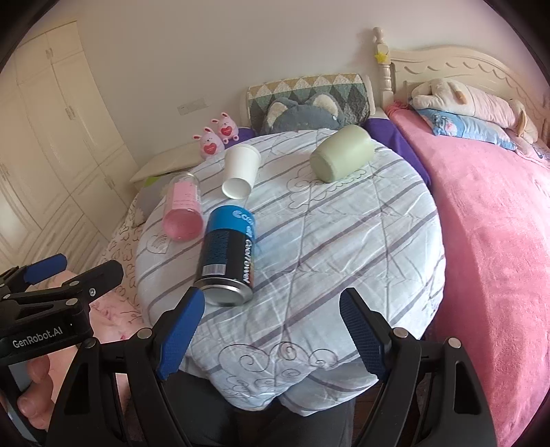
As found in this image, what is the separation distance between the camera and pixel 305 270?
0.780 feet

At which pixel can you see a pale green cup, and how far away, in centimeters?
(342, 151), 30.6 centimeters

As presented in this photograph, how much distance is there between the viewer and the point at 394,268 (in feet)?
0.677

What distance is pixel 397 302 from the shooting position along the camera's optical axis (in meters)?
0.184

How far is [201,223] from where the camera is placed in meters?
0.321

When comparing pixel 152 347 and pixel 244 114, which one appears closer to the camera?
pixel 152 347

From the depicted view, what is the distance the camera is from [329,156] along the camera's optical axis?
30.4 centimetres

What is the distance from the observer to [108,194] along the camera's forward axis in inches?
59.71

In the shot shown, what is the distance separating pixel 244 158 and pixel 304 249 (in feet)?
0.673

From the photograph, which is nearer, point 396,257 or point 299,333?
point 299,333

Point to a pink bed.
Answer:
(488, 241)

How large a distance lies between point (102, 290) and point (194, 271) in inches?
7.23

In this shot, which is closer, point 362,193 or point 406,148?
point 362,193

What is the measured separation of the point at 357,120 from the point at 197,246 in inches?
39.24

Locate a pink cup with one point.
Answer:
(184,211)

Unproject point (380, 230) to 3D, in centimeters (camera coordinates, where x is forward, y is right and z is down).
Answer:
(24.6, 13.9, -0.8)

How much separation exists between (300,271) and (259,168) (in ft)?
0.878

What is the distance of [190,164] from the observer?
48.51 inches

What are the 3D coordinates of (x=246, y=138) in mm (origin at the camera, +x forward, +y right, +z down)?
(1023, -126, -512)

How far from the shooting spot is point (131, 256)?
3.429ft

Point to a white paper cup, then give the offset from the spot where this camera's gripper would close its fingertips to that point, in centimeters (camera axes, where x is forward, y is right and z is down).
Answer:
(241, 170), offset (21.6, -5.1, -14.7)
